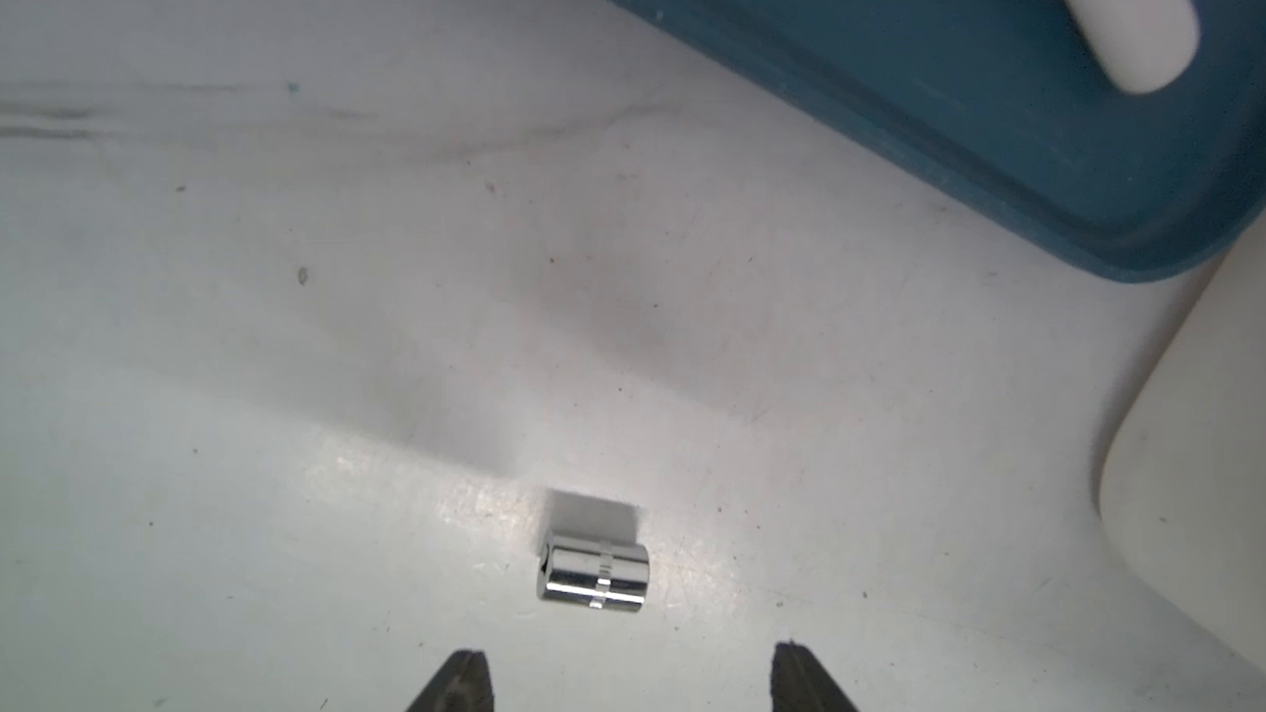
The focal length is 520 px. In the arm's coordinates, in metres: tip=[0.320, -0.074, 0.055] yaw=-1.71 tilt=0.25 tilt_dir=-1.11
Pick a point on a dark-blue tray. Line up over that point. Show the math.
Dark-blue tray: at (893, 12)
Where the gripper would land: (581, 549)
Gap right in the picture ~ 0.067 m
Gap up in the picture ~ 0.108 m
Picture right, in the arm's axes = (cos(yaw), sin(yaw)) = (cos(-1.71), sin(-1.71)) = (-0.139, -0.990)
Picture up, in the arm's axes = (-sin(yaw), cos(yaw)) = (0.990, -0.139)
Move = gap right * picture right + gap up * picture up = 0.067 * (-0.139, -0.990) + 0.108 * (0.990, -0.139) = (0.098, -0.081) m
New position = tip + move = (0.320, -0.074) + (0.098, -0.081) = (0.418, -0.155) m
Distance to move = sqrt(0.098**2 + (-0.081)**2) = 0.127 m
Lined up before the move (within 0.02 m)? 0.127 >= 0.02, so no
